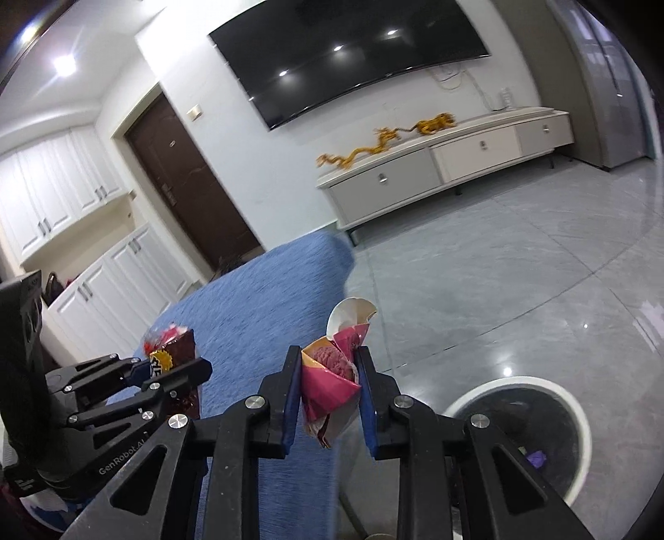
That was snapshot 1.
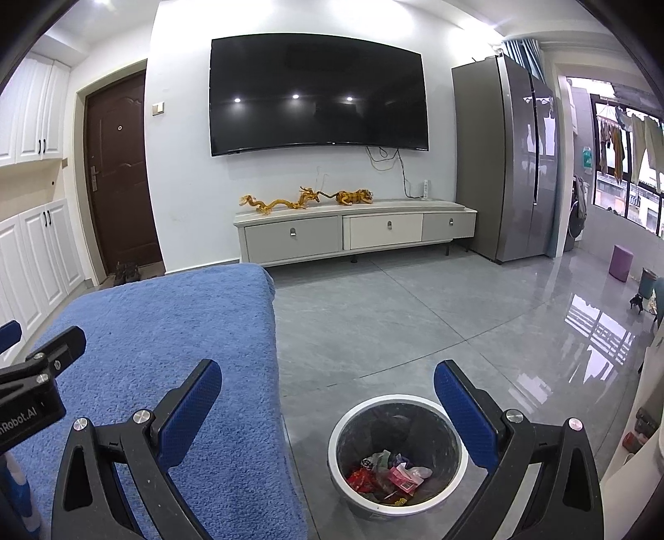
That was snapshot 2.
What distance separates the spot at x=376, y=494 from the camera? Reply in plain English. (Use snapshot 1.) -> Seen from the camera, the spot at x=376, y=494 lies at a depth of 445 mm.
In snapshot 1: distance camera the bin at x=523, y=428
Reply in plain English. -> The range from the camera to the bin at x=523, y=428 is 290 mm.
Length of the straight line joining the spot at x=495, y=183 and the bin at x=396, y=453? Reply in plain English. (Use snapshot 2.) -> distance from the spot at x=495, y=183 to the bin at x=396, y=453 is roughly 1952 mm
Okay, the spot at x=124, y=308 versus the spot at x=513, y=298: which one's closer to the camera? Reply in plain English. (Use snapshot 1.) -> Between the spot at x=124, y=308 and the spot at x=513, y=298, the one closer to the camera is the spot at x=513, y=298.
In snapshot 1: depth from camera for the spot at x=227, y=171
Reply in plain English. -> The spot at x=227, y=171 is at a depth of 1486 mm.
